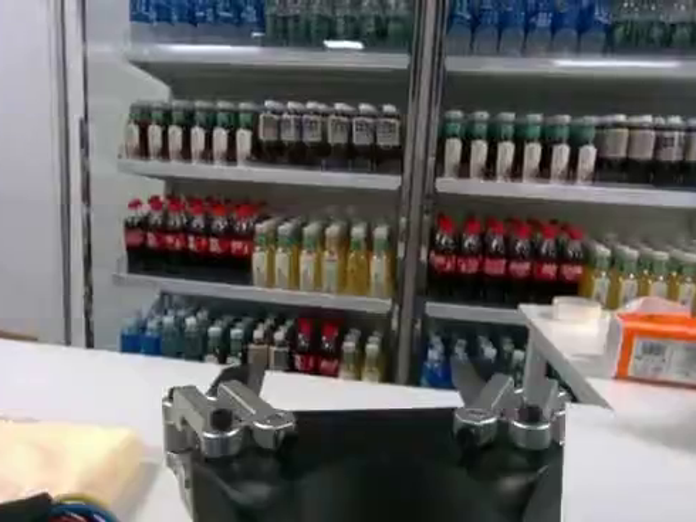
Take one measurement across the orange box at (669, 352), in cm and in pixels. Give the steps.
Real size ≈ 10.8 cm
Edge pixels: (666, 385), (674, 314)
Apparent size = √((674 - 666)² + (385 - 314)²) = 71 px
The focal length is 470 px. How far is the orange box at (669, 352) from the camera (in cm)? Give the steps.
Depth = focal length × real size / apparent size = 470 × 10.8 / 71 = 71.5 cm
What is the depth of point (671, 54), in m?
1.280
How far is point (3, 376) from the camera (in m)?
0.579
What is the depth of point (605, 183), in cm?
132.2
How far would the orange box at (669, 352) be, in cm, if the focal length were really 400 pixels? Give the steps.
Depth = focal length × real size / apparent size = 400 × 10.8 / 71 = 60.8 cm
